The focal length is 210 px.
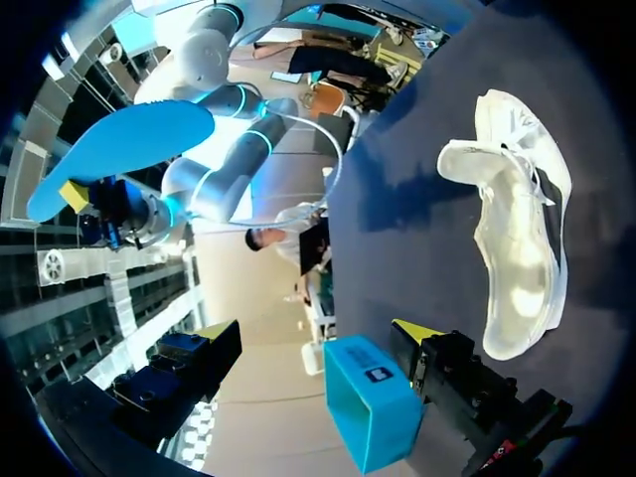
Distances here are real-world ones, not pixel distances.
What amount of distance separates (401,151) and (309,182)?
1.733 m

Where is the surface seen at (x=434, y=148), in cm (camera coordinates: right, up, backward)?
(21.2, 17.0, -30.6)

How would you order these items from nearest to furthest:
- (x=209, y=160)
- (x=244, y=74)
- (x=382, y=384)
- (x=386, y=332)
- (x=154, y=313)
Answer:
1. (x=382, y=384)
2. (x=386, y=332)
3. (x=209, y=160)
4. (x=244, y=74)
5. (x=154, y=313)

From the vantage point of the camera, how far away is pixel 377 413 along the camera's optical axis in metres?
0.285

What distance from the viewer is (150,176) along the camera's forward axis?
4059 millimetres

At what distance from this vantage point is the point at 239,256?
2.200 m

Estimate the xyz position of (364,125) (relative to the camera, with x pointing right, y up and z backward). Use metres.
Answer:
(0.336, 0.824, -1.283)

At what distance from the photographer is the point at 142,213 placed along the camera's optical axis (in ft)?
0.791

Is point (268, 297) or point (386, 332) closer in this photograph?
point (386, 332)

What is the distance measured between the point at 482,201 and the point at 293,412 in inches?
95.17

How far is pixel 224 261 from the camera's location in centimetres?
216.9

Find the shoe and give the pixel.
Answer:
(517, 229)

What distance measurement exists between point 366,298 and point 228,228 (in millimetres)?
1881

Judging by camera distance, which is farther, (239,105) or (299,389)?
(299,389)

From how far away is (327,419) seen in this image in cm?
160.2

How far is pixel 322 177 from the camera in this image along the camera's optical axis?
2.086 meters

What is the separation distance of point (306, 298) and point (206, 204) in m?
1.631

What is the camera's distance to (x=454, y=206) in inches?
11.16
